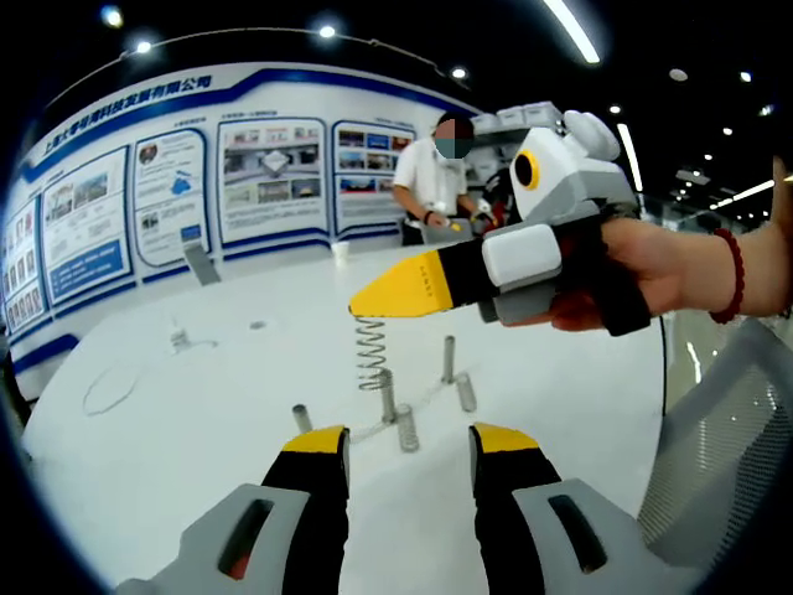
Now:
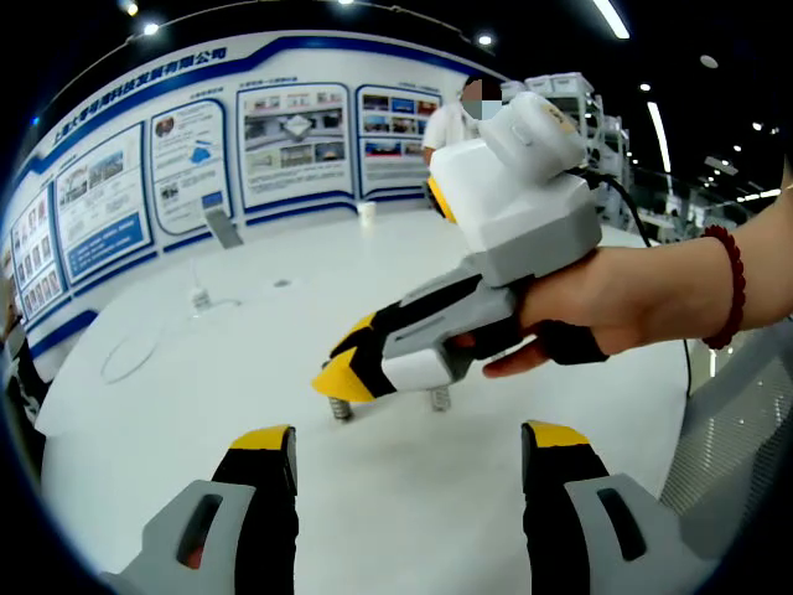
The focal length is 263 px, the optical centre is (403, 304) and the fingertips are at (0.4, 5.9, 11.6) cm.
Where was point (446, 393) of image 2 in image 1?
[414, 435]
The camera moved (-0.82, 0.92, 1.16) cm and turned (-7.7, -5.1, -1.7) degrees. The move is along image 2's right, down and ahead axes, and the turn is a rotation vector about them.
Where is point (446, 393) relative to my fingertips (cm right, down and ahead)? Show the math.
Same point in image 1: (414, 435)
Lens distortion: too large to triangulate
Depth ≈ 21.7 cm
Right of the camera ≈ 3.7 cm
Down from the camera ≈ 7.8 cm
From the fingertips = (right, down, depth) - fingertips = (3.7, 7.8, 21.7) - (0.4, 5.9, 11.6) = (3.3, 1.9, 10.1) cm
Between the fingers? no
